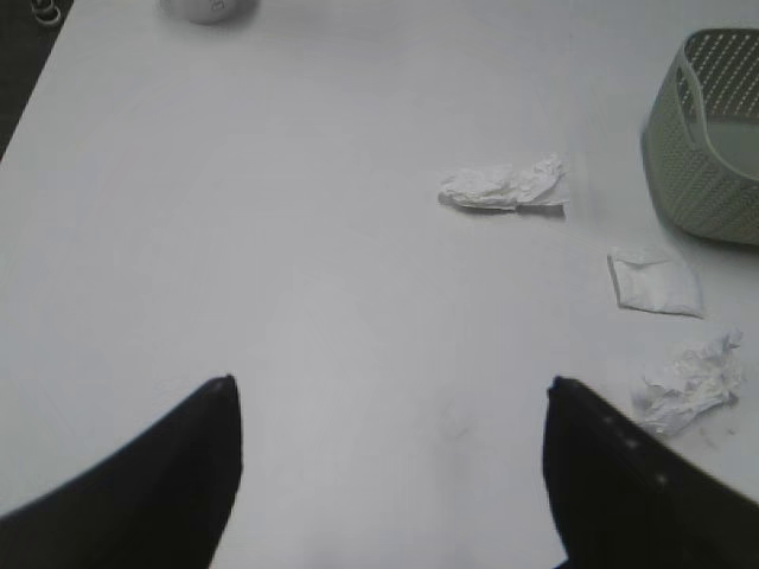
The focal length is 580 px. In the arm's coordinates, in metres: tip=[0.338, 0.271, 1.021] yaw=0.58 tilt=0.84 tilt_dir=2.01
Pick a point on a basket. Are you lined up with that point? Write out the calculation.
Basket: pixel (702, 130)
Where the gripper would land if it went straight down: (318, 515)
Error right in the image ≈ 0.242 m
Error up in the image ≈ 0.241 m
Image right, in the arm's axes = (cos(yaw), sin(yaw)) = (cos(0.58), sin(0.58)) = (0.836, 0.548)
Image up, in the arm's axes = (-sin(yaw), cos(yaw)) = (-0.548, 0.836)
Move = error right × image right + error up × image up = 0.242 × (0.836, 0.548) + 0.241 × (-0.548, 0.836) = (0.070, 0.334) m
Target = tip + move = (0.338, 0.271) + (0.070, 0.334) = (0.408, 0.605) m
Length of the move = √(0.070² + 0.334²) = 0.341 m
Lined up (within 0.02 m)? 0.341 ≥ 0.02, so no
